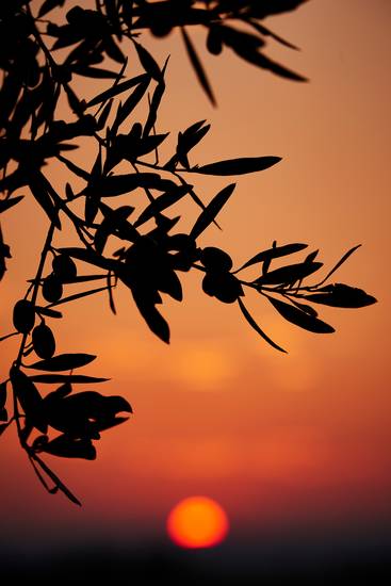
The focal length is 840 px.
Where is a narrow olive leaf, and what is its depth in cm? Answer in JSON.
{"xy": [238, 165], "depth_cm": 48.9}
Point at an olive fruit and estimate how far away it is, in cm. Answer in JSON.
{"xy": [44, 341], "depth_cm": 52.0}
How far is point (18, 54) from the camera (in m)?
0.449
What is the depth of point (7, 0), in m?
0.445
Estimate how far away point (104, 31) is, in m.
0.455
